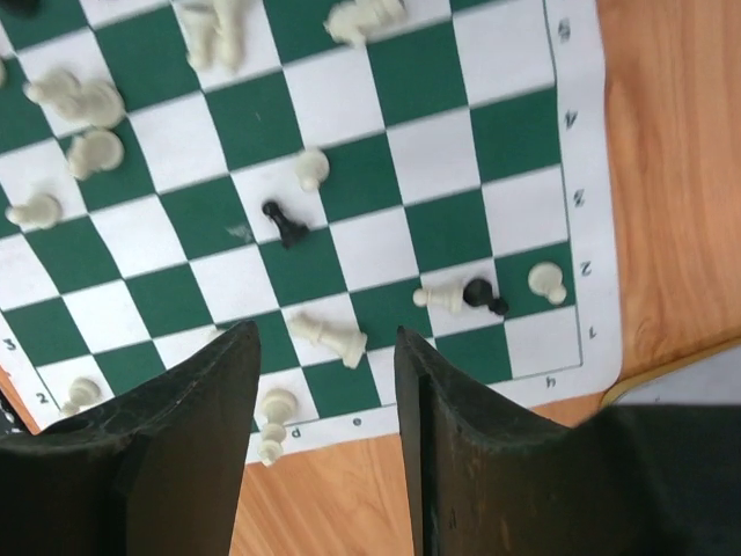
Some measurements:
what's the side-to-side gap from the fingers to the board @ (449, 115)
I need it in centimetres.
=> Right: 5.2 centimetres
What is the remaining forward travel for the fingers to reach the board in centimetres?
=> 11.3 centimetres
